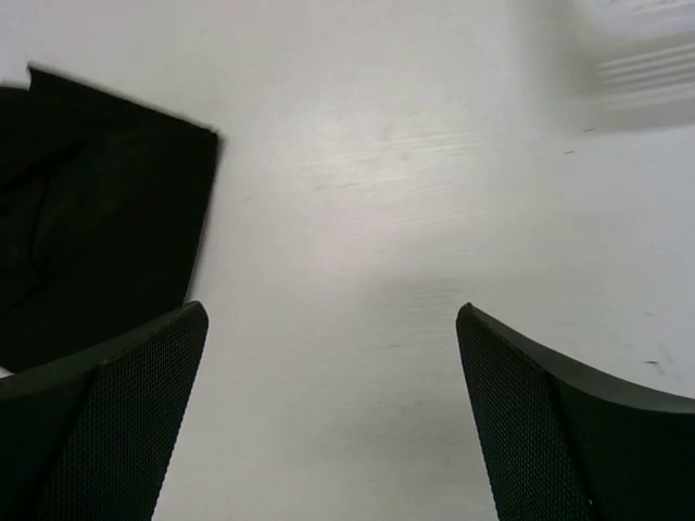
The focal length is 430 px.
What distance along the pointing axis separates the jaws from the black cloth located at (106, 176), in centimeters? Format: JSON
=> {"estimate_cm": 22.6}
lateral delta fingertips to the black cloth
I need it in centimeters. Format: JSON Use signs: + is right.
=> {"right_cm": -21.6}
